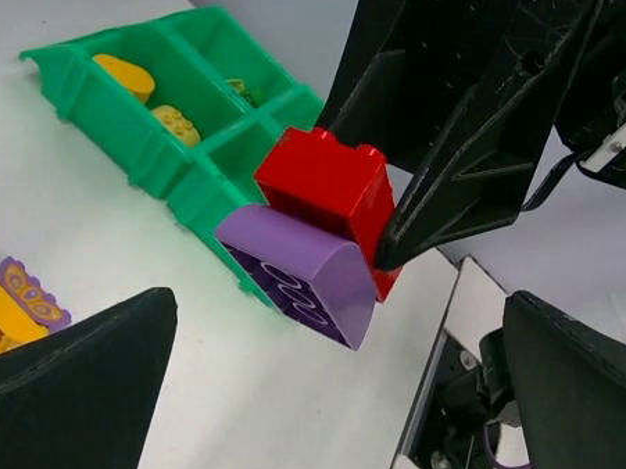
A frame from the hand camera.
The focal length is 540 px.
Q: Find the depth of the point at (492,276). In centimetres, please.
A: Depth: 86.1 cm.
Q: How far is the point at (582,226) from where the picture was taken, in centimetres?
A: Somewhere near 76.0 cm.
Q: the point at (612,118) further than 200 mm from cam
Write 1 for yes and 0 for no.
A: 1
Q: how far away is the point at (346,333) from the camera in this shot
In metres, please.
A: 0.164 m from the camera.
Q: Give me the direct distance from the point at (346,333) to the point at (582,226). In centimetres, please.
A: Just about 70.9 cm.
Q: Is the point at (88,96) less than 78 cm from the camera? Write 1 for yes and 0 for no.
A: 1
